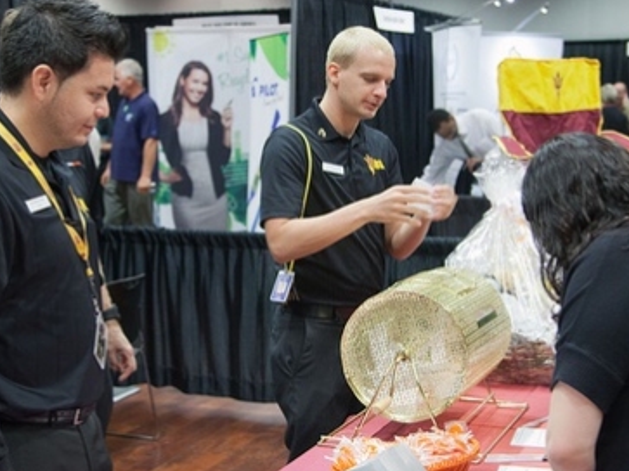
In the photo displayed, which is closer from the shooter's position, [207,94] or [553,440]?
[553,440]

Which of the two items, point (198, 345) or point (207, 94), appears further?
point (207, 94)

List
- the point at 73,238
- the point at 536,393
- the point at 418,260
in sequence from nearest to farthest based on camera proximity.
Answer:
the point at 73,238 → the point at 536,393 → the point at 418,260

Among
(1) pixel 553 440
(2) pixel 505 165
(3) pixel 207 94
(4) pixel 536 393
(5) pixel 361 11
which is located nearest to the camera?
(1) pixel 553 440

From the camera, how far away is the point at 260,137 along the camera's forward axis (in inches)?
252

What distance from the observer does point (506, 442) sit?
6.50 feet

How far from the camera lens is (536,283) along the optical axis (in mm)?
2621

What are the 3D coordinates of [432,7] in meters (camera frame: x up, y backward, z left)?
(2.71, -11.44, -1.40)

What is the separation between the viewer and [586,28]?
439 inches

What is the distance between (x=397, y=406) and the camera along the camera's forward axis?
199 centimetres

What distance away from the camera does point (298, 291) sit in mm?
2446

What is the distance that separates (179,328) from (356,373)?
2.95m

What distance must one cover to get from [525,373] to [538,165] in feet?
3.92

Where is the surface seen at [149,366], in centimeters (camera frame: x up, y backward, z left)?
(-66, -495, 83)

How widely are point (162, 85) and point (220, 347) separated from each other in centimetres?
347

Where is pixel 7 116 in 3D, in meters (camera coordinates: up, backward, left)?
(0.21, -1.74, 0.54)

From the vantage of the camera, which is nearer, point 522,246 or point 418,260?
point 522,246

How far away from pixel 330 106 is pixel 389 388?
817 mm

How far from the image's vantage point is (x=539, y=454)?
1901 mm

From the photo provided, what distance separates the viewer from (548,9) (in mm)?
11133

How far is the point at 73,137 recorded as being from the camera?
177cm

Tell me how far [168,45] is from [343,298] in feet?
18.2

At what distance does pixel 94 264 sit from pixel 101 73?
16.8 inches
